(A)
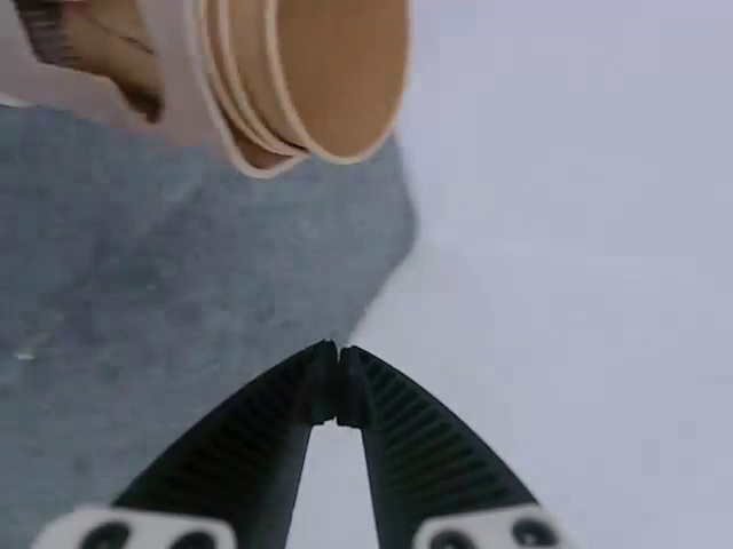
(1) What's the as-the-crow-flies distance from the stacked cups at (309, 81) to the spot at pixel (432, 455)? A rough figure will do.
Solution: 14 cm
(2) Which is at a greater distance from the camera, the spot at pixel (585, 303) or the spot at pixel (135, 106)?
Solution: the spot at pixel (585, 303)
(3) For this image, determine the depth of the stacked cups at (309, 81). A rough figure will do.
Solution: 19 cm
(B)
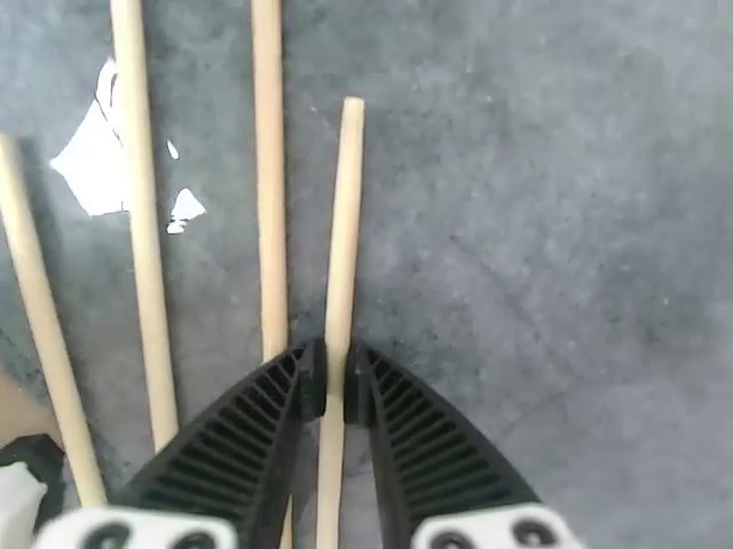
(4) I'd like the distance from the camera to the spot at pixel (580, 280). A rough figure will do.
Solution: 13 cm
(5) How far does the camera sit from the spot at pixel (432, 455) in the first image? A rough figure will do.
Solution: 9 cm
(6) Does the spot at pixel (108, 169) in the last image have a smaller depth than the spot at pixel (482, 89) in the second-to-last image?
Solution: yes
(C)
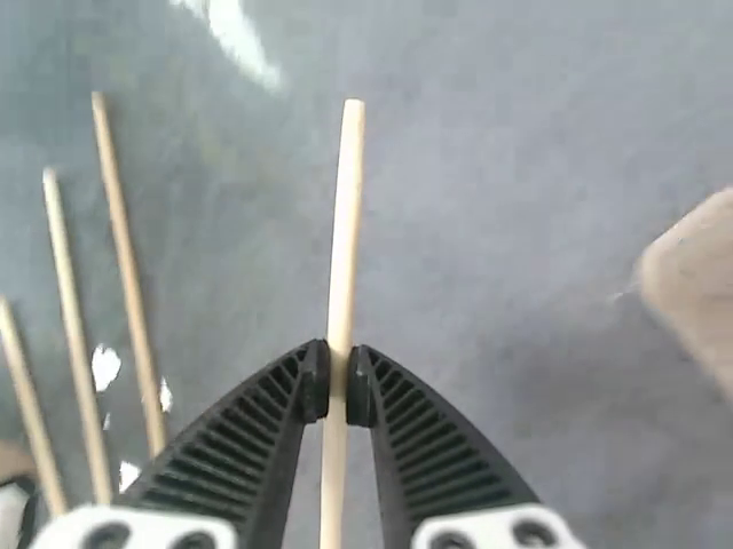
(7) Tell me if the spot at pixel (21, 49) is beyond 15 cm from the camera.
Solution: yes
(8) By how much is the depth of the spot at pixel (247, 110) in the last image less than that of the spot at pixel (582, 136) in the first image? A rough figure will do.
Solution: 20 cm
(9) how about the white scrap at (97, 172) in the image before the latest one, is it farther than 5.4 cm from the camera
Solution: yes
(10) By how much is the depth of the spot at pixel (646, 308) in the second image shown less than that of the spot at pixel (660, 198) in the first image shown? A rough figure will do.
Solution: 31 cm
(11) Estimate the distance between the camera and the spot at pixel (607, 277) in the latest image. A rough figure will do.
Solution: 24 cm
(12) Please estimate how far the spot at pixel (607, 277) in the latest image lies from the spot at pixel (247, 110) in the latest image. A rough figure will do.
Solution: 19 cm
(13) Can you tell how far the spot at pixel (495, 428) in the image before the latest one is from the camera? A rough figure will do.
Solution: 14 cm
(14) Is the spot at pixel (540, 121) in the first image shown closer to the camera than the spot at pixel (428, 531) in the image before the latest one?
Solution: no
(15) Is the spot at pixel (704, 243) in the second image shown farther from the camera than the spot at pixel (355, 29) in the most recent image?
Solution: no
